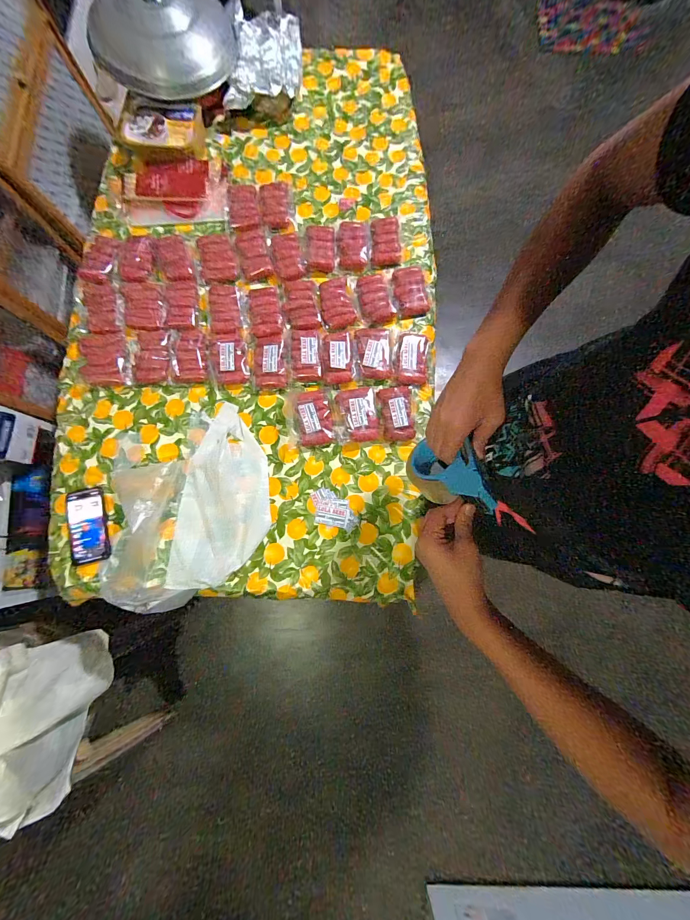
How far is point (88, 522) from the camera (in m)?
0.724
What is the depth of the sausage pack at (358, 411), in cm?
78.9
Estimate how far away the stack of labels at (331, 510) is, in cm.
75.8
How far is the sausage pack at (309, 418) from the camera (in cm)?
78.9
